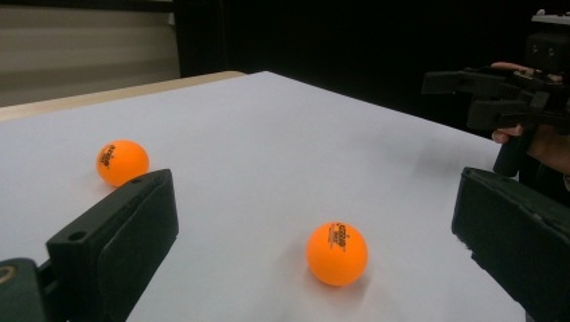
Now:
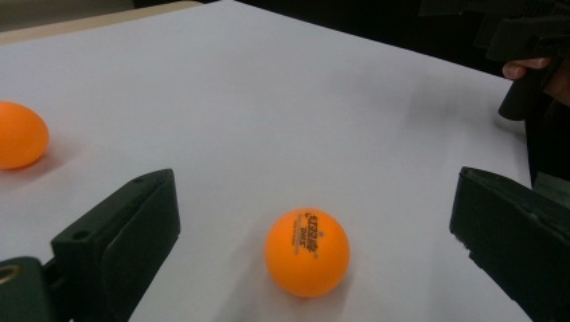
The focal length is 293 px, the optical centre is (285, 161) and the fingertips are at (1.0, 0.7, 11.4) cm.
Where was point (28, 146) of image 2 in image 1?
[135, 170]
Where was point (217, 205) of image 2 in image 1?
[265, 223]
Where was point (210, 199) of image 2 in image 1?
[260, 218]
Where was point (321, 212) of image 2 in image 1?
[348, 224]
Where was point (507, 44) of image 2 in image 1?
[480, 118]
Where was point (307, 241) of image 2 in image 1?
[338, 240]
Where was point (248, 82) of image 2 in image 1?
[286, 137]
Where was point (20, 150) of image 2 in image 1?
[131, 172]
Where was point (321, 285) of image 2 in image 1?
[348, 273]
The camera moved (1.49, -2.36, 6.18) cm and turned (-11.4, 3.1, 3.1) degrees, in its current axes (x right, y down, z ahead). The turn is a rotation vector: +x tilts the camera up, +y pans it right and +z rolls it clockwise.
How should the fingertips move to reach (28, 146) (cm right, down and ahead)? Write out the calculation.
In image 1: (135, 170)
Lens distortion: small
Without the rotation = (135, 170) rotated by (11.4, -3.1, -3.1) degrees = (112, 120)
Shift in x = 112 - 28 = 84 px
Pixels from centre = 112 - 285 = -173 px
Depth = (focal length · move right - pixels from centre · move ahead) / shift = (293 · 1.49 - (-173) · 6.18) / 84 = (436.57 - (-1069.14)) / 84 = 1505.71 / 84 = 17.9 cm
Right of the camera ≈ -15.9 cm
Down from the camera ≈ -0.9 cm
From the fingertips = (right, down, depth) - fingertips = (-15.9, -0.9, 17.9) - (1.0, 0.7, 11.4) = (-16.9, -1.6, 6.5) cm
Would the fingertips close on that exact spot? no
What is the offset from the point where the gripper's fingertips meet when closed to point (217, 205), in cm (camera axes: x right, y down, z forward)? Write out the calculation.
In image 1: (265, 223)
Lens distortion: small
Without the rotation = (265, 223) rotated by (11.4, -3.1, -3.1) degrees = (251, 165)
Shift in y = 165 - 205 = -40 px
Pixels from centre = 165 - 161 = 4 px
Depth = (focal length · move down - pixels from centre · move ahead) / shift = (293 · (-2.36) - 4 · 6.18) / (-40) = (-691.48 - 24.72) / (-40) = -716.2 / (-40) = 17.9 cm
Right of the camera = (x - centre x) · depth / focal length = (217 - 285) · 17.9 / 293 = -4.2 cm
Down from the camera = (y - centre y) · depth / focal length = (205 - 161) · 17.9 / 293 = 2.7 cm
From the fingertips = (right, down, depth) - fingertips = (-4.2, 2.7, 17.9) - (1.0, 0.7, 11.4) = (-5.2, 2.0, 6.5) cm
Would the fingertips close on that exact spot? no
